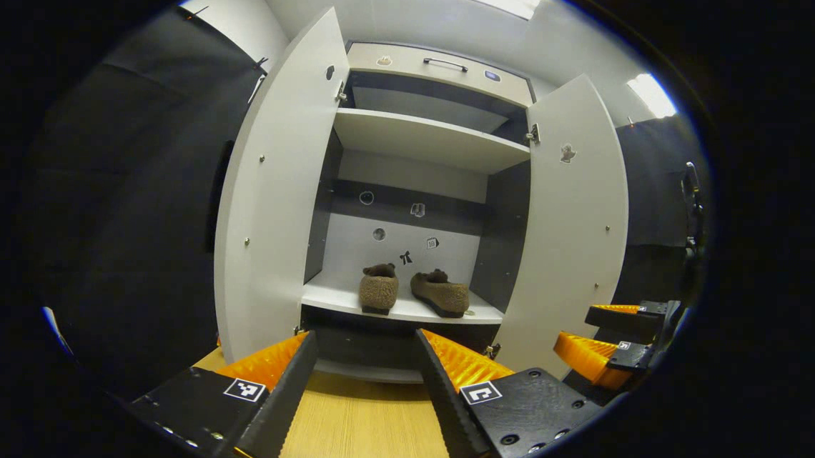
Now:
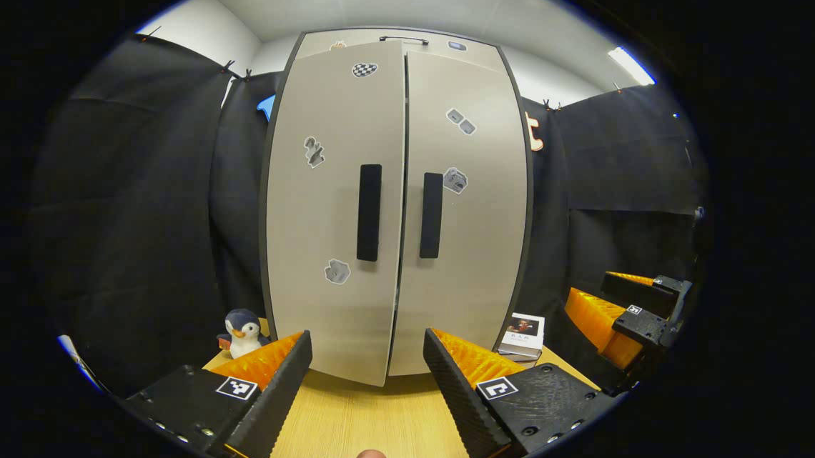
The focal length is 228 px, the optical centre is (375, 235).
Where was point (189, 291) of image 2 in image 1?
[188, 283]
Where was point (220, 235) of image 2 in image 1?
hidden
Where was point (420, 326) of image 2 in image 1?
hidden
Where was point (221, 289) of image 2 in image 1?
hidden
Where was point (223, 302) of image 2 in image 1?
hidden
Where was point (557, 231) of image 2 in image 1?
hidden
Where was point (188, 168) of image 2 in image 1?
[207, 159]
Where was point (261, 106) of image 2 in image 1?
hidden
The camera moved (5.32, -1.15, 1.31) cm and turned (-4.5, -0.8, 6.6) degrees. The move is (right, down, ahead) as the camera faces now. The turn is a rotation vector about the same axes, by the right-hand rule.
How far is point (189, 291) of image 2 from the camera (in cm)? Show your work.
Same point in image 1: (188, 283)
Lens distortion: too large to triangulate
Depth: about 62.7 cm
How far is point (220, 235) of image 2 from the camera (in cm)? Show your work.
Same point in image 1: hidden, so can't triangulate
Depth: about 83.6 cm
